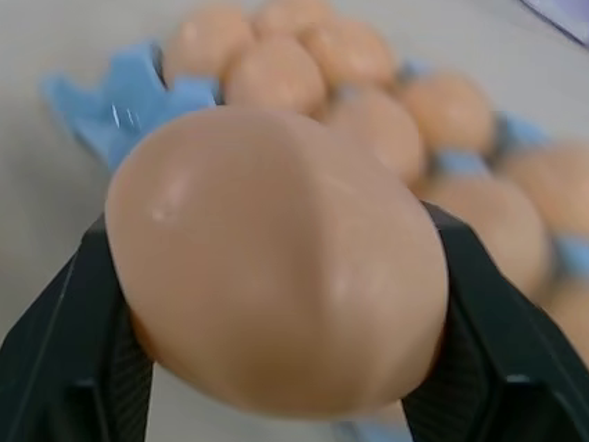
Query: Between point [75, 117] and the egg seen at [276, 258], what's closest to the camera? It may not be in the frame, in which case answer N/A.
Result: egg seen at [276, 258]
